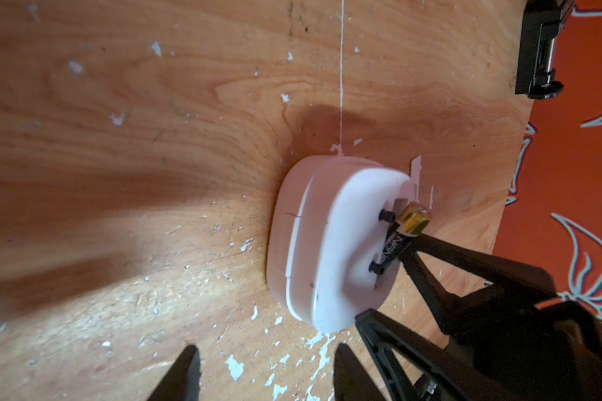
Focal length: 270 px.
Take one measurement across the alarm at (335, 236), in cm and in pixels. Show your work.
True span ~ 6.7 cm
Endpoints: (272, 221), (383, 248)
Span in the image = sqrt((383 - 272)**2 + (248 - 221)**2) = 114 px
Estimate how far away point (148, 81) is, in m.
0.097
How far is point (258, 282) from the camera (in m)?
0.155
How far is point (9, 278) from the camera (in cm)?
8.6
